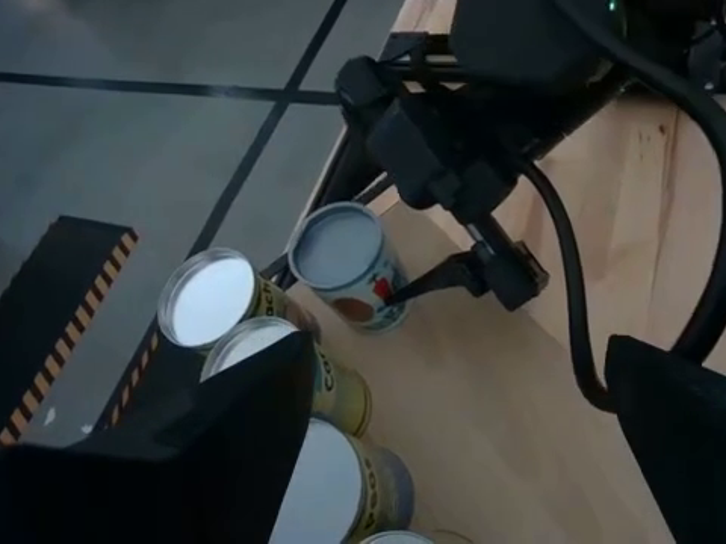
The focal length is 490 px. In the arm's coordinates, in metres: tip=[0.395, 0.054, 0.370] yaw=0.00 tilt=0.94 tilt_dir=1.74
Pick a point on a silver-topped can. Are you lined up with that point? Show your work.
Silver-topped can: pixel (217, 293)
Where the gripper would land if it went straight down: (529, 502)
Error right in the picture ≈ -0.170 m
Error up in the picture ≈ 0.108 m
Picture right, in the arm's axes = (cos(yaw), sin(yaw)) = (cos(0.00), sin(0.00)) = (1.000, 0.000)
Picture up, in the arm's axes = (-sin(yaw), cos(yaw)) = (0.000, 1.000)
Move = error right × picture right + error up × picture up = -0.170 × (1.000, 0.000) + 0.108 × (0.000, 1.000) = (-0.170, 0.108) m
Goal = tip + move = (0.395, 0.054) + (-0.170, 0.108) = (0.225, 0.162) m
Distance to move = √((-0.170)² + 0.108²) = 0.201 m
Lined up (within 0.02 m)? 0.201 ≥ 0.02, so no
